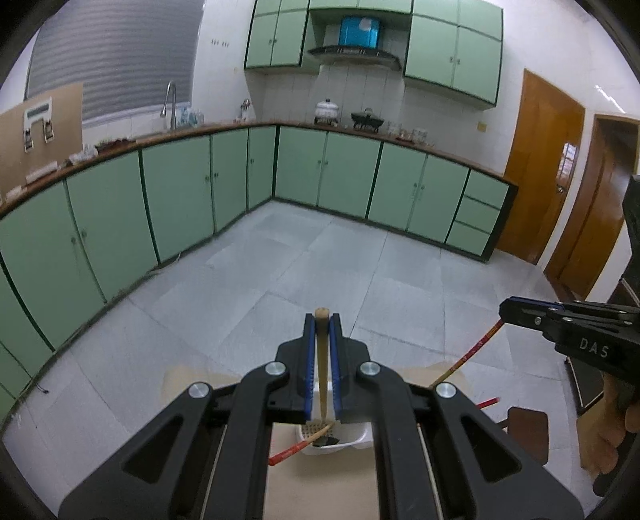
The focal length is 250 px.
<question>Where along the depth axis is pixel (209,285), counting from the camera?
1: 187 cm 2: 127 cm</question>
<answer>2</answer>
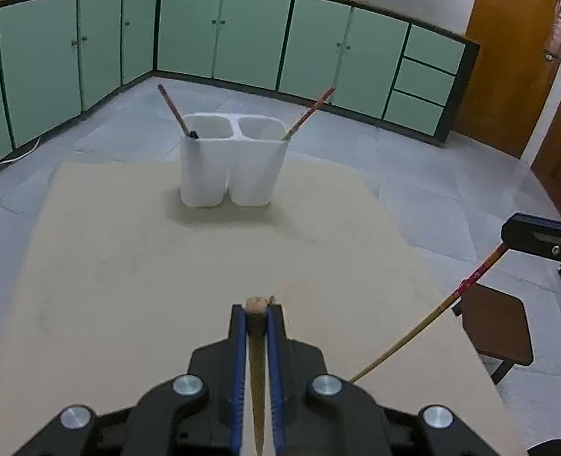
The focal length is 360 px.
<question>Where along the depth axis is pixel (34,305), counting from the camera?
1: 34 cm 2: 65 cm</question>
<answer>1</answer>
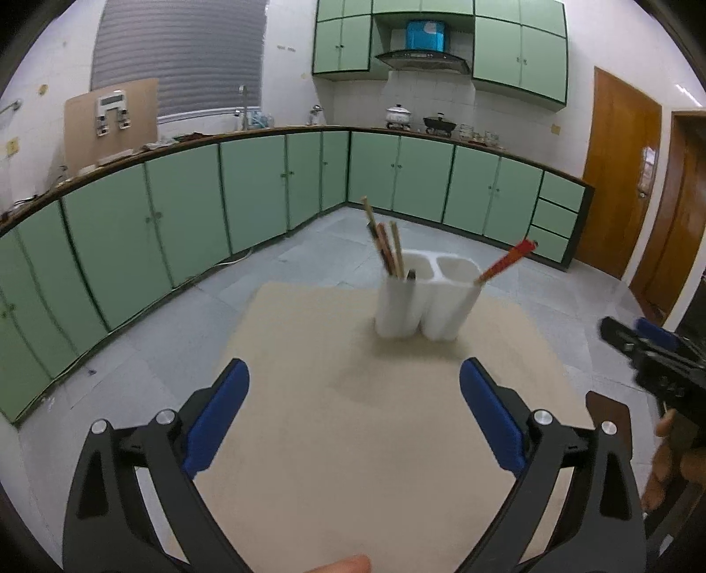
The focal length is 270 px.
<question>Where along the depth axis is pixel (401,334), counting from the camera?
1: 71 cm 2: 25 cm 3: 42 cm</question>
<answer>3</answer>
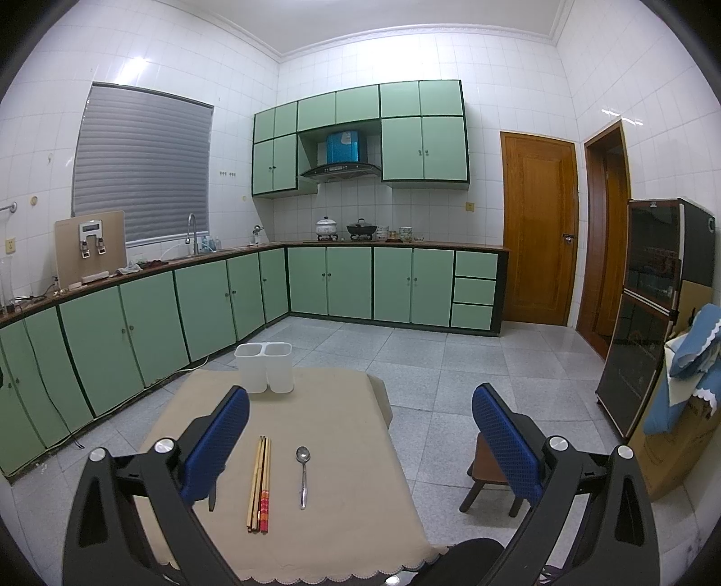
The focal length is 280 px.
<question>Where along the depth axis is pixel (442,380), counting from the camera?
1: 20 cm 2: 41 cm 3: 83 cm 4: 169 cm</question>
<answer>4</answer>
